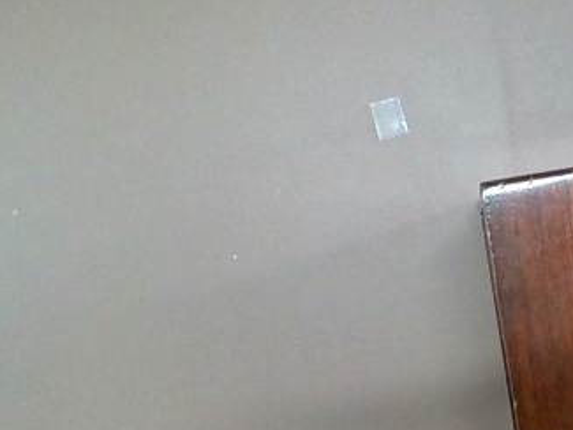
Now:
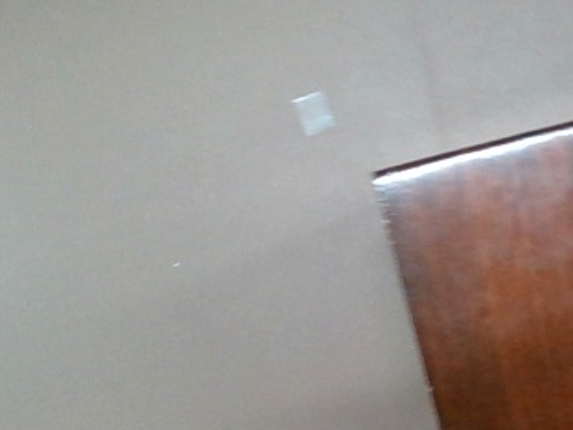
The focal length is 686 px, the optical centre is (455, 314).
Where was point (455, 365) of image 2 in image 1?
[543, 383]
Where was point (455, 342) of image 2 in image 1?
[546, 360]
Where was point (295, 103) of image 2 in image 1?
[370, 106]
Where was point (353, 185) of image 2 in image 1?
[421, 193]
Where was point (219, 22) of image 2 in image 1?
[303, 19]
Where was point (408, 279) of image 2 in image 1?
[504, 292]
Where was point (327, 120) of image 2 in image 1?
[400, 126]
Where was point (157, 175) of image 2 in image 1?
[225, 166]
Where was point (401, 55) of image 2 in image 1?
[481, 68]
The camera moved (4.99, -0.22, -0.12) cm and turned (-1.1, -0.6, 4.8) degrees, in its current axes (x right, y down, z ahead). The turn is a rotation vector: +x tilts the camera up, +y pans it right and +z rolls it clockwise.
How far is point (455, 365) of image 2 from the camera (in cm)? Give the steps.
Same point in image 1: (543, 383)
Lens distortion: small
Without the rotation = (543, 383) rotated by (1.1, 0.6, -4.8) degrees = (555, 362)
Shift in x = 555 - 455 = 100 px
Pixels from centre = 555 - 455 = 100 px
Depth = (focal length * move right - pixels from centre * move ahead) / shift = (686 * 4.99 - 100 * (-0.12)) / 100 = (3423.14 - (-12)) / 100 = 3435.14 / 100 = 34.4 cm
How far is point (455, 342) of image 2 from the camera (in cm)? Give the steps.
Same point in image 1: (546, 360)
Lens distortion: small
Without the rotation = (546, 360) rotated by (1.1, 0.6, -4.8) degrees = (556, 339)
Shift in x = 556 - 455 = 101 px
Pixels from centre = 556 - 455 = 101 px
Depth = (focal length * move right - pixels from centre * move ahead) / shift = (686 * 4.99 - 101 * (-0.12)) / 101 = (3423.14 - (-12.12)) / 101 = 3435.26 / 101 = 34.0 cm
